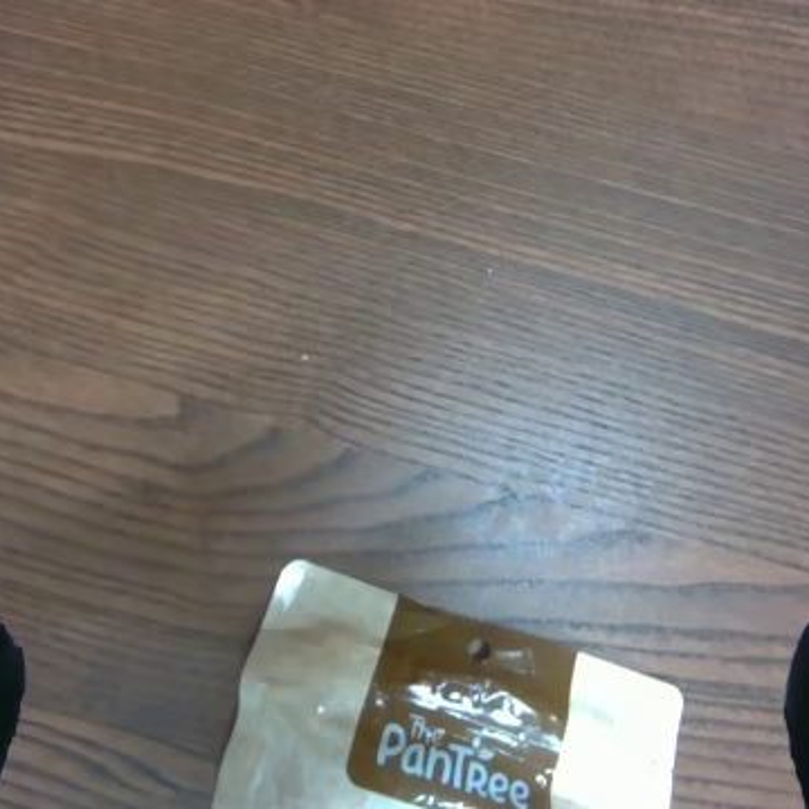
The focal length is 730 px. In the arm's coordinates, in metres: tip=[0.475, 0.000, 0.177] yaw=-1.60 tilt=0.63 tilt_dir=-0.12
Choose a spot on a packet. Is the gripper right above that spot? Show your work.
Packet: pixel (419, 706)
Where the gripper would land: (359, 577)
Offset right in the image ≈ 0.020 m
Offset up in the image ≈ -0.041 m
Image right, in the arm's axes = (cos(yaw), sin(yaw)) = (cos(-1.60), sin(-1.60)) = (-0.029, -1.000)
Image up, in the arm's axes = (-sin(yaw), cos(yaw)) = (1.000, -0.029)
Move = offset right × image right + offset up × image up = 0.020 × (-0.029, -1.000) + (-0.041) × (1.000, -0.029) = (-0.042, -0.019) m
Target = tip + move = (0.475, 0.000) + (-0.042, -0.019) = (0.433, -0.019) m
Distance to move = √((-0.042)² + (-0.019)²) = 0.046 m
Lined up (within 0.02 m)? 0.046 ≥ 0.02, so no
